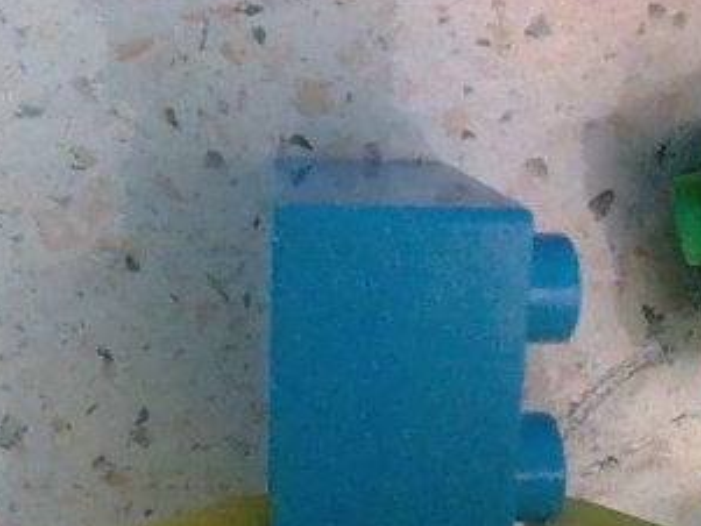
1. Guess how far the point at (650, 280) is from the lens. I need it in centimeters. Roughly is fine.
10 cm
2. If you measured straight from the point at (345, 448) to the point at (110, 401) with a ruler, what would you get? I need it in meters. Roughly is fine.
0.04 m
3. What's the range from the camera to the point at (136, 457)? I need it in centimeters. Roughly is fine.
10 cm
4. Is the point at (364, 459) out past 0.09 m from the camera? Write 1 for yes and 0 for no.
0
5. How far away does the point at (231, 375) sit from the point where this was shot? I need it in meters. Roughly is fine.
0.10 m
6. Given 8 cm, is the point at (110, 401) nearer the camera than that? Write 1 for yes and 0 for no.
0
